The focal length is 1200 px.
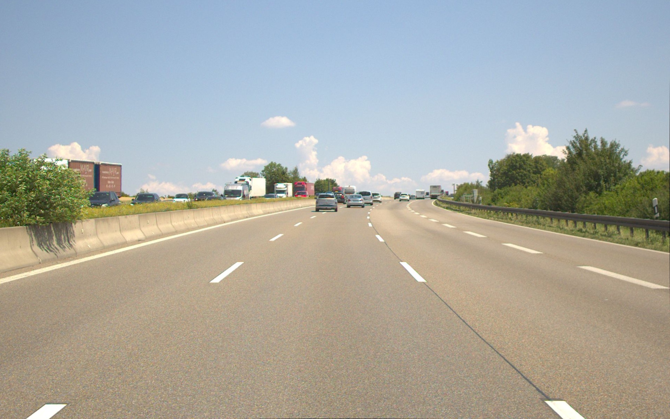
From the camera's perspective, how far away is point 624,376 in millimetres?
10208

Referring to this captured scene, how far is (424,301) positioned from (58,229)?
1238cm

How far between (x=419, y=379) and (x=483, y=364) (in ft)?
3.25

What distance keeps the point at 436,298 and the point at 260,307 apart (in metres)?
2.92

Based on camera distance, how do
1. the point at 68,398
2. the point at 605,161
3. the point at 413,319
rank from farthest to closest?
the point at 605,161 → the point at 413,319 → the point at 68,398

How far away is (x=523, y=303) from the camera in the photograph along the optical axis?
16.9 metres

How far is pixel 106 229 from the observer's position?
32.0 m

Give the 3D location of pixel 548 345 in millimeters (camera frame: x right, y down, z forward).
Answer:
(2194, 1416, 12157)

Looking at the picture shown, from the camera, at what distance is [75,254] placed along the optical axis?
2732 centimetres

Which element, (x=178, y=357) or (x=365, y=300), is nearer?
(x=178, y=357)

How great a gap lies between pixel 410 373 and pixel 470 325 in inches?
149

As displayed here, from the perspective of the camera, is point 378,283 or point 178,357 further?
point 378,283

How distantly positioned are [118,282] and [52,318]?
5.56 meters

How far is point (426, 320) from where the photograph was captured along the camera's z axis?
14339 mm

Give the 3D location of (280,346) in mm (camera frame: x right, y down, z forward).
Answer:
(-525, 1404, 11948)

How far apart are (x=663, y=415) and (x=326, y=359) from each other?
140 inches

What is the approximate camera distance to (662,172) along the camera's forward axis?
57193 millimetres

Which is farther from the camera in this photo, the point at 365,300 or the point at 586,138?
the point at 586,138

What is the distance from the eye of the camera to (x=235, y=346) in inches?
469

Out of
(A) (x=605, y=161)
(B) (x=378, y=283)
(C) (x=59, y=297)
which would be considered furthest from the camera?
(A) (x=605, y=161)

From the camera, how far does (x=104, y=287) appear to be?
18817mm

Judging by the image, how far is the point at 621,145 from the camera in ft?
222

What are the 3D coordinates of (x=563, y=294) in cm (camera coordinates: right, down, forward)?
(351, 135, 1823)
